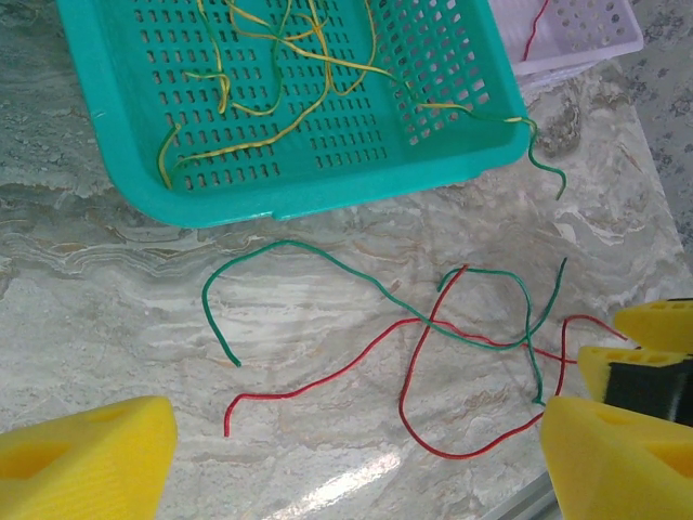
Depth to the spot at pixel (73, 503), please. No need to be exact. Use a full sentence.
From where the picture was taken, the spot at pixel (73, 503) is about 0.06 m away.
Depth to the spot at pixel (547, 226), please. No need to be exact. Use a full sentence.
From where the picture was taken, the spot at pixel (547, 226) is about 0.44 m away.
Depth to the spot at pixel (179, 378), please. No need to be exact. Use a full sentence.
From where the picture was taken, the spot at pixel (179, 378) is about 0.26 m away.
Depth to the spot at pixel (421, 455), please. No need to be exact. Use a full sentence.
From where the picture was taken, the spot at pixel (421, 455) is about 0.32 m away.
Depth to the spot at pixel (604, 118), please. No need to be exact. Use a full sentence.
From where the picture was taken, the spot at pixel (604, 118) is about 0.53 m away.
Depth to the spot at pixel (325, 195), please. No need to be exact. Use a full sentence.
From where the picture was taken, the spot at pixel (325, 195) is about 0.21 m away.
